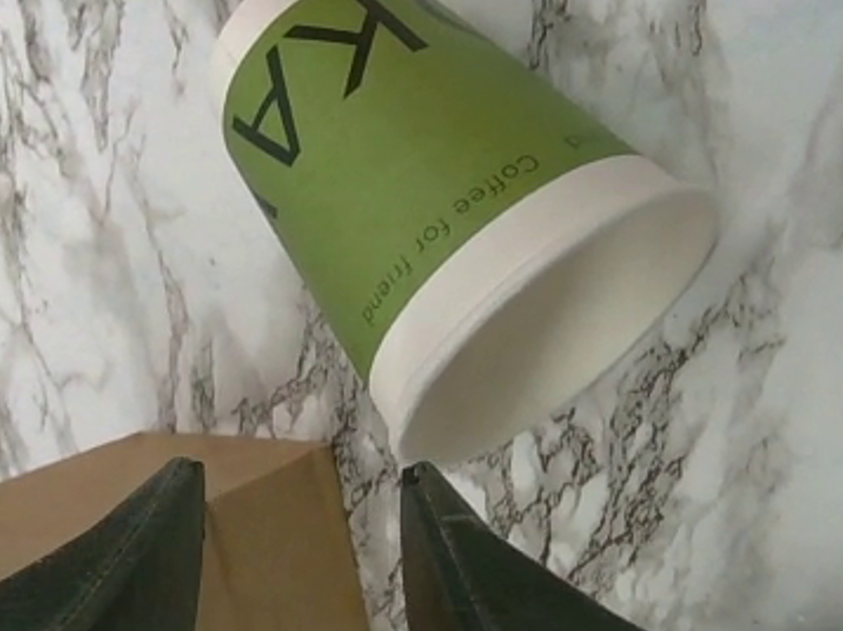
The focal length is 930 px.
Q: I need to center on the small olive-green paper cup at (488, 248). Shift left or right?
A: right
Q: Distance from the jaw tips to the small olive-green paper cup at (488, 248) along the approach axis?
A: about 1.9 in
